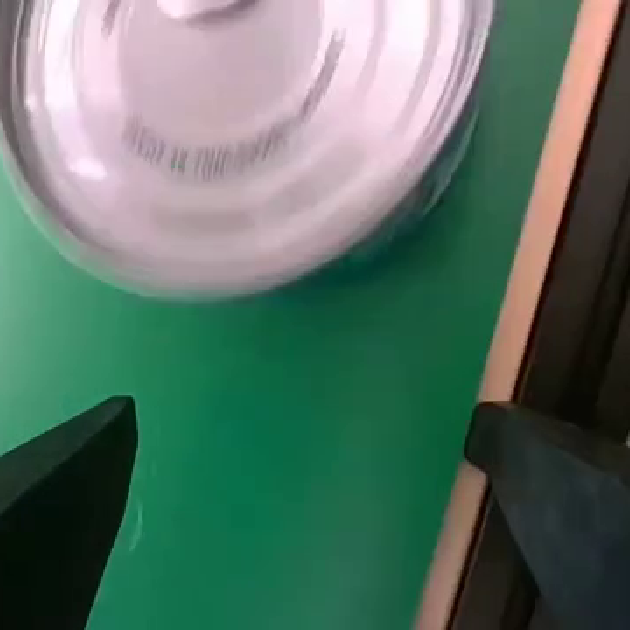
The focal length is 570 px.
How should I move — left/right, up/down — so the gripper aims at the near-edge tin at 240,123?
[1] left 1.3 cm, then down 5.4 cm
[2] left 1.3 cm, then up 5.4 cm
=> 2
